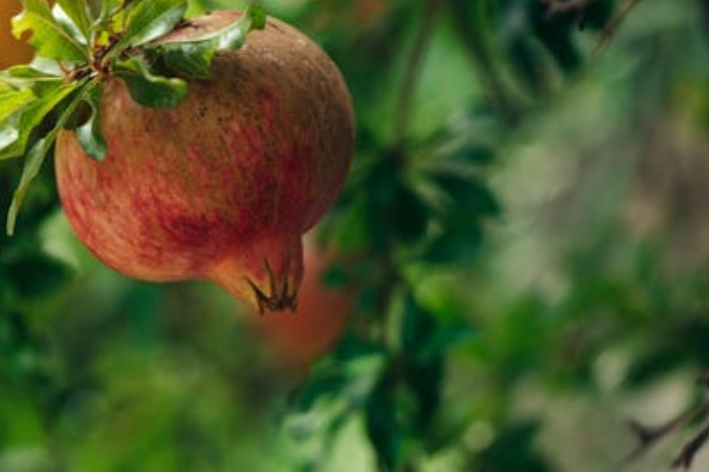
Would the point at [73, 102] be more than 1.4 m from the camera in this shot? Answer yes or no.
No
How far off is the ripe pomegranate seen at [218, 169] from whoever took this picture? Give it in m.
About 0.556 m
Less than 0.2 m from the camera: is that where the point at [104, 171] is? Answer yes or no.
No
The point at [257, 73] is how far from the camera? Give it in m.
About 0.563 m
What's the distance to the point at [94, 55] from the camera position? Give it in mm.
About 576 mm
